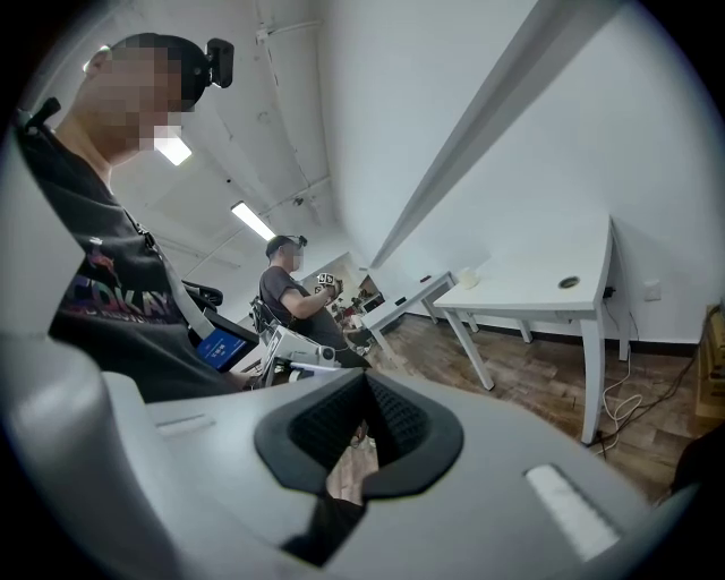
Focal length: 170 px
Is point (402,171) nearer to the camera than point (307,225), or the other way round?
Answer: point (402,171)
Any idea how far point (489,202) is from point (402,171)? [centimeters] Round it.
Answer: approx. 69 centimeters
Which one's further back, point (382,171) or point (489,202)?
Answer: point (382,171)
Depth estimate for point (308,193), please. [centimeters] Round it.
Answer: approx. 287 centimeters
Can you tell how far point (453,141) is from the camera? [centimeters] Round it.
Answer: approx. 70 centimeters
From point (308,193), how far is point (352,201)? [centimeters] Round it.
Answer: approx. 104 centimeters
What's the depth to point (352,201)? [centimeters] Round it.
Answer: approx. 247 centimeters
